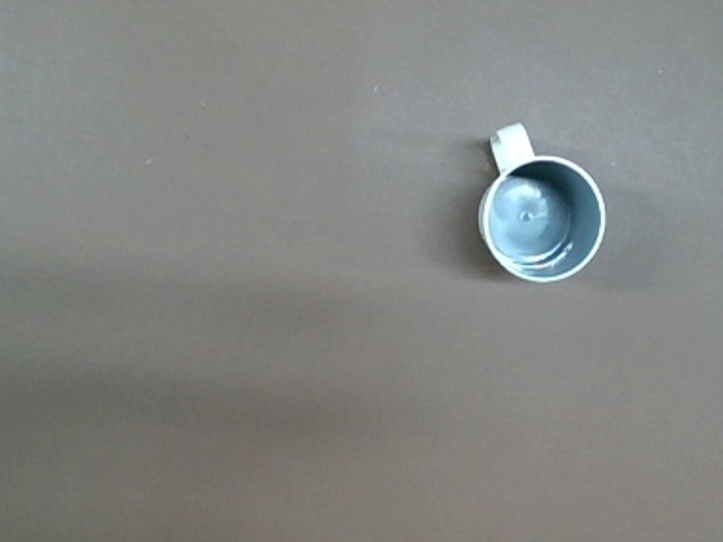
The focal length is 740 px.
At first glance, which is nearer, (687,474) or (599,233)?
(599,233)

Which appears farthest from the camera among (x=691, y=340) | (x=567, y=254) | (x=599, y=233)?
(x=691, y=340)

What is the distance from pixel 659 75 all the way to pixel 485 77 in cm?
13.4

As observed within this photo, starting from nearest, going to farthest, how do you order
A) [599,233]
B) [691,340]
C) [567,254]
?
1. [599,233]
2. [567,254]
3. [691,340]

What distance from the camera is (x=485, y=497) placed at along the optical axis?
0.607 m

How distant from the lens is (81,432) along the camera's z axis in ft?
2.091

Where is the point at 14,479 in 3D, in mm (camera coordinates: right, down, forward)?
(-296, 180, 647)

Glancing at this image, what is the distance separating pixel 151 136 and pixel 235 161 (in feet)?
0.224

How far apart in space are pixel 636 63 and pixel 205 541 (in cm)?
52.9

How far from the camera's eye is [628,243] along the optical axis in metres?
0.578

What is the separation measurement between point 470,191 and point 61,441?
401mm

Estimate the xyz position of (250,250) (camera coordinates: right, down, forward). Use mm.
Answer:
(-87, -15, 609)

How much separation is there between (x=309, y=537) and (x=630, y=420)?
291 mm

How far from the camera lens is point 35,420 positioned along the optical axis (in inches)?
25.21

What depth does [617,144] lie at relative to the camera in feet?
1.878

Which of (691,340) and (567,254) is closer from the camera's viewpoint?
(567,254)

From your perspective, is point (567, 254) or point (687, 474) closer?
point (567, 254)

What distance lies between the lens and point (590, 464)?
0.595 meters

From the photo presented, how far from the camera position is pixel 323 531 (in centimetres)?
62.4

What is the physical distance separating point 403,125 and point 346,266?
0.120 meters

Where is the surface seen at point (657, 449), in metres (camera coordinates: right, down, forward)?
(0.248, 0.149, 0.588)

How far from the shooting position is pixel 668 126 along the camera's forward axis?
1.860 ft

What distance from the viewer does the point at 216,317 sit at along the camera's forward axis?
61.7 centimetres
